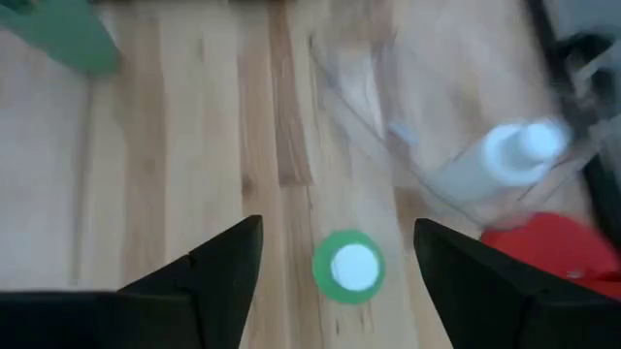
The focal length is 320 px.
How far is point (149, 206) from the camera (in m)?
0.36
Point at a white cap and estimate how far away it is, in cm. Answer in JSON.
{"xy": [354, 266], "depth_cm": 18.9}
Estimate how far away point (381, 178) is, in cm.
37.2
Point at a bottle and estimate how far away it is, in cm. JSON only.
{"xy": [507, 161], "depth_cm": 22.2}
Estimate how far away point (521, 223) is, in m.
0.33
